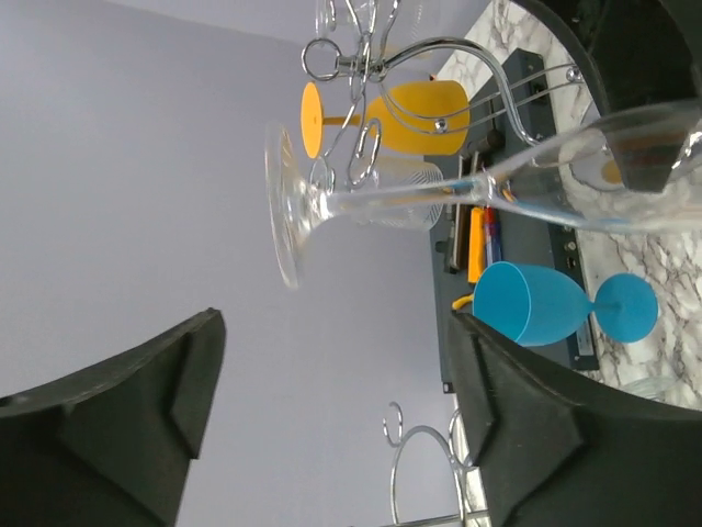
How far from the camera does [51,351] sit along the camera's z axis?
602mm

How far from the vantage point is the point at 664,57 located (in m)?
0.193

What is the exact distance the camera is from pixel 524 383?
0.287 feet

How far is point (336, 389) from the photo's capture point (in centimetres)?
71.4

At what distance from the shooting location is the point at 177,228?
0.701 metres

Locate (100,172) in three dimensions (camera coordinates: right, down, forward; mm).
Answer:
(-409, -154, 685)

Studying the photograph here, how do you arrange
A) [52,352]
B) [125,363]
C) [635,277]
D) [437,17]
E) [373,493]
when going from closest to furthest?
1. [125,363]
2. [635,277]
3. [52,352]
4. [373,493]
5. [437,17]

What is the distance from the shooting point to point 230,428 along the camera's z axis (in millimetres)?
650

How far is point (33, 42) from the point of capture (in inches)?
27.76

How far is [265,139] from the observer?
2.599 ft

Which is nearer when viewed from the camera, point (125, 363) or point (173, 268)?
point (125, 363)

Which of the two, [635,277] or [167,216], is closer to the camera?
[635,277]

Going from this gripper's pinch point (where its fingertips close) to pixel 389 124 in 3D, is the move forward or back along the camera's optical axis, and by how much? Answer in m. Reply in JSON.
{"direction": "forward", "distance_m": 0.300}

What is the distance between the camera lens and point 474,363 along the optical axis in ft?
0.406

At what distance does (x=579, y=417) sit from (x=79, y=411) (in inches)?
3.25

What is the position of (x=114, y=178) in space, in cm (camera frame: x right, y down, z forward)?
(-38.9, -14.6, 69.1)

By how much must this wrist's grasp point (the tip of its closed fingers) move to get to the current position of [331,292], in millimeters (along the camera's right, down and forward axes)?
(-33, 23, 606)

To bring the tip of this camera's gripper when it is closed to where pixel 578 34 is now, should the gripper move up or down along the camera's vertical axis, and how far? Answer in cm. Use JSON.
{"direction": "up", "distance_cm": 12.3}

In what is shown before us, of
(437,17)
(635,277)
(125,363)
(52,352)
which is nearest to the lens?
(125,363)

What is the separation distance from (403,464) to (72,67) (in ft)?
2.843

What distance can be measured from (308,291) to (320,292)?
0.84 inches

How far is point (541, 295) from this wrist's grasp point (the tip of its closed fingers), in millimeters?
284

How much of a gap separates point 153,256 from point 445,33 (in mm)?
696

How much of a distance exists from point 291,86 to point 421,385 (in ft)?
2.032

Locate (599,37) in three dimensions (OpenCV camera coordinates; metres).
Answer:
(0.109, -0.103, 0.190)

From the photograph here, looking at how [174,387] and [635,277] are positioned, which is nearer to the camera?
[174,387]

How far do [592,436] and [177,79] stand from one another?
87.0 centimetres
